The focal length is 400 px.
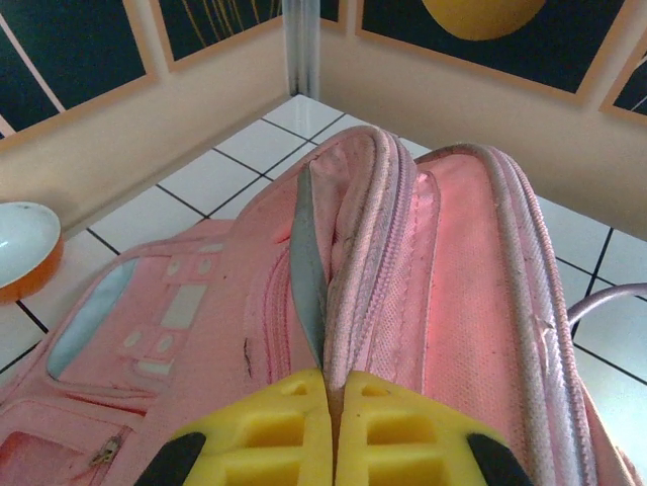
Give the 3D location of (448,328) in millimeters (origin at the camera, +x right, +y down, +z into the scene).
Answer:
(35, 23, 110)

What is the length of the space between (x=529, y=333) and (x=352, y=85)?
0.635 m

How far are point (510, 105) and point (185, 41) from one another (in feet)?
1.419

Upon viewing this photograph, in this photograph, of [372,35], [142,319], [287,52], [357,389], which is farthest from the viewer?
[287,52]

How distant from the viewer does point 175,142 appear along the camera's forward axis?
56.2 centimetres

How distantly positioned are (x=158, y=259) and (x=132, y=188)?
0.162 meters

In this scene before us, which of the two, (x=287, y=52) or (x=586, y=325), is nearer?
(x=586, y=325)

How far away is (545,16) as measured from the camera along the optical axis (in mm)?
454

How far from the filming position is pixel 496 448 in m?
0.060

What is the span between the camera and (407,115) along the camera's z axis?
63.1 cm

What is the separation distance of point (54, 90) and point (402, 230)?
44.9cm

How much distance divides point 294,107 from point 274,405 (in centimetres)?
63.2

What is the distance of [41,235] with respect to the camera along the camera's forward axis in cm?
41.4

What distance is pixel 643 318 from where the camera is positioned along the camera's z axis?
0.404 meters

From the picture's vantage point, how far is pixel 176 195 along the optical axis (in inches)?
20.03

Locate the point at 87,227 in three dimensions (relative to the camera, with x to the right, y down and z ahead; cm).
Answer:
(-27.8, -2.1, 47.1)

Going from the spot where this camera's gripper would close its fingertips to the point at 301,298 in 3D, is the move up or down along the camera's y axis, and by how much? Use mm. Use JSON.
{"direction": "up", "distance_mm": 20}

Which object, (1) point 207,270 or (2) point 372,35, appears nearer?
(1) point 207,270

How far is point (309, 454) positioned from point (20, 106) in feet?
1.572

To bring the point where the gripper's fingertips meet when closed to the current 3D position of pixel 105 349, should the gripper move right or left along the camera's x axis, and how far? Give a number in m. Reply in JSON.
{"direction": "left", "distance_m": 0.193}

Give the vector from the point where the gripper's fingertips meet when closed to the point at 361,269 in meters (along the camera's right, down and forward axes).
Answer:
(0.009, -0.028, 0.007)

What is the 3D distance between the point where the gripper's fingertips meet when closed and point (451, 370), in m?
0.033

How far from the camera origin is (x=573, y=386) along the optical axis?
9.0 centimetres

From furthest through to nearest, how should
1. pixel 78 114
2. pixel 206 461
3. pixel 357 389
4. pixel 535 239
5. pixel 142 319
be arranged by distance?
1. pixel 78 114
2. pixel 142 319
3. pixel 535 239
4. pixel 357 389
5. pixel 206 461

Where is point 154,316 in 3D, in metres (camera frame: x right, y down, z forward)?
(-0.155, 0.066, 0.368)

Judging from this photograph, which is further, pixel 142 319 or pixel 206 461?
pixel 142 319

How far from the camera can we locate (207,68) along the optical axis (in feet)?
1.814
